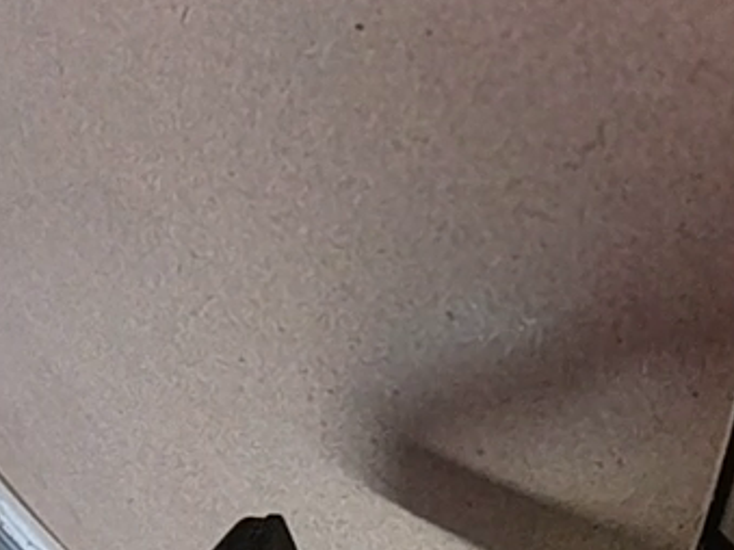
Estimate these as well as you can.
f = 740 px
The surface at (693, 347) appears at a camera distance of 3 inches.
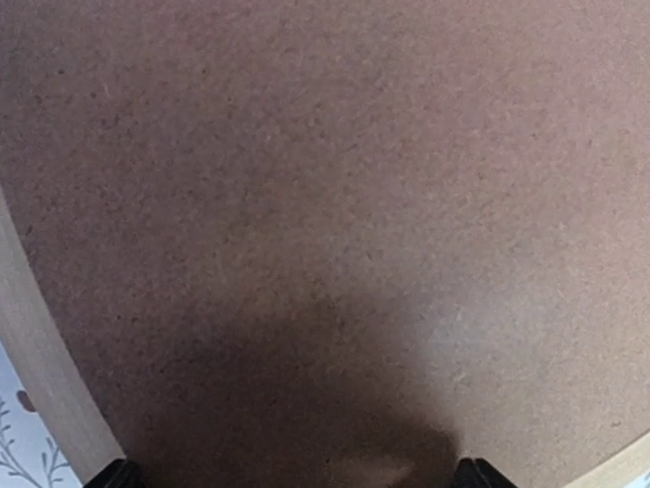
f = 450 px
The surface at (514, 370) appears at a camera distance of 4 inches.
